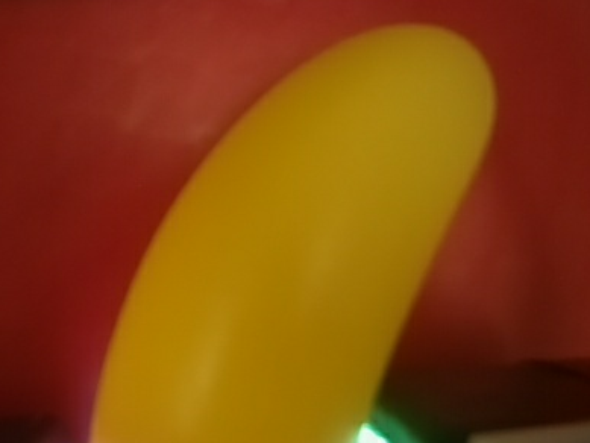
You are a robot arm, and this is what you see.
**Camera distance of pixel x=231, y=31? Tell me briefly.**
Pixel x=231, y=31 sits about 7.7cm away.

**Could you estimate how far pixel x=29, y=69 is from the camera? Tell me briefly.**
Estimated at 6.9cm.

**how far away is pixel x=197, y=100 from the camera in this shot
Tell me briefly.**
7.6cm.

